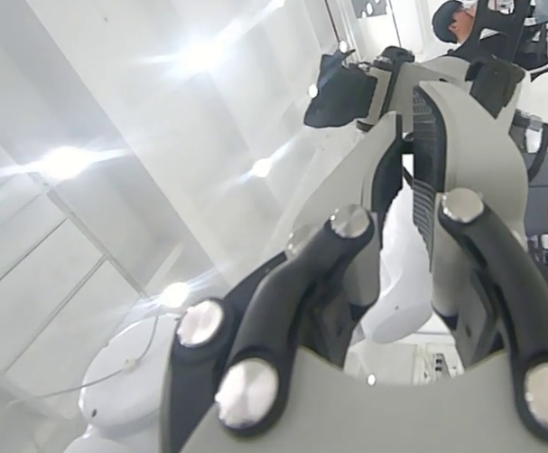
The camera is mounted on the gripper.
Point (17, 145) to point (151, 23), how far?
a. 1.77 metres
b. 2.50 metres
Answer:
a.
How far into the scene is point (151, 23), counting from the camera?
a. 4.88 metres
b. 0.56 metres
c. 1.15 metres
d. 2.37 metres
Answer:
a.
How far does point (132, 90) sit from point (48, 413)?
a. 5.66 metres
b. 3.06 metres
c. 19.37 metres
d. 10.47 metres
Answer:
b.
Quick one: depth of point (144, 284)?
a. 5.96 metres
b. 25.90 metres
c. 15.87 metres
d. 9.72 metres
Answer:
a.
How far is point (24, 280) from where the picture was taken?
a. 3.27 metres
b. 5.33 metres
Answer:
b.
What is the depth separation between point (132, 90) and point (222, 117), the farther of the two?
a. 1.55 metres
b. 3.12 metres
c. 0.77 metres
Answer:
c.
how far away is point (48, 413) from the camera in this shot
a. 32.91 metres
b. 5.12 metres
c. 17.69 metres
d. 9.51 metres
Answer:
b.
